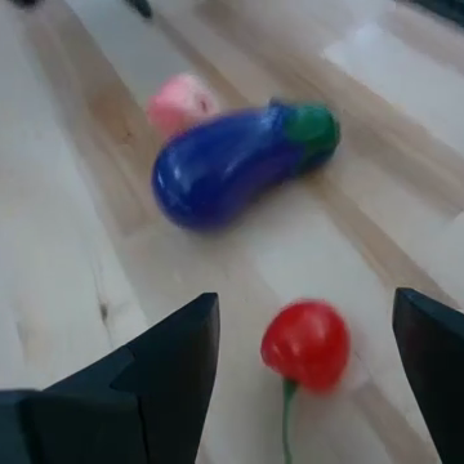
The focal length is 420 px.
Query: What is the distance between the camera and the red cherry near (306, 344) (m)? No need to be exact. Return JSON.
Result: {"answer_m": 0.12}
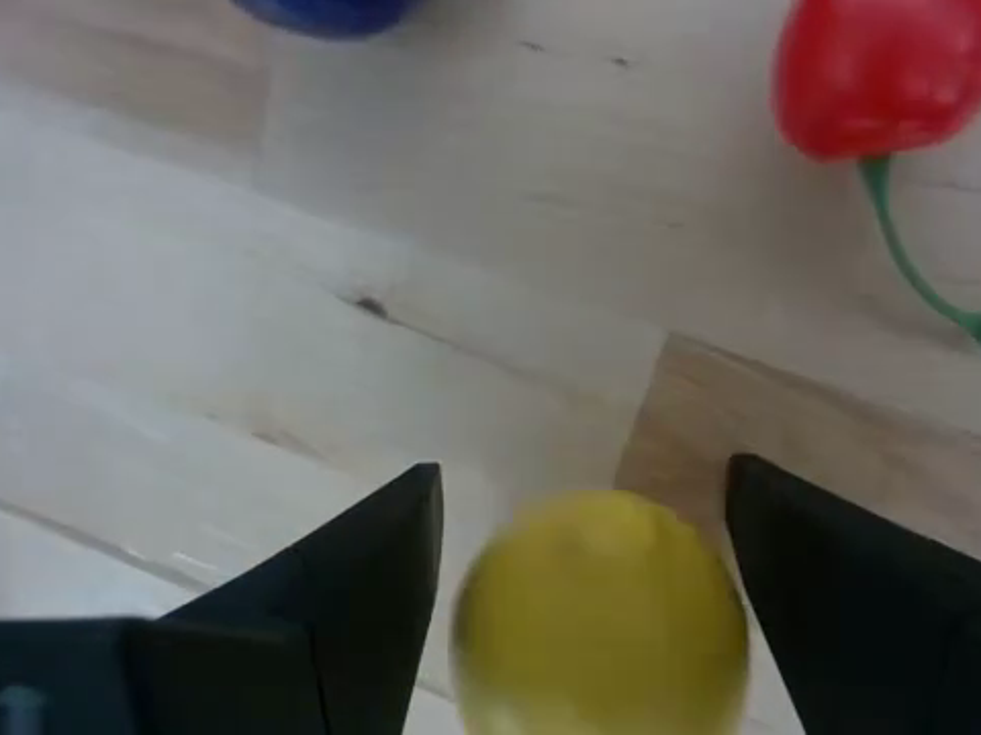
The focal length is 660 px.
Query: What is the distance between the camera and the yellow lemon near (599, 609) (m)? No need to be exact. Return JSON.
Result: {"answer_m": 0.08}
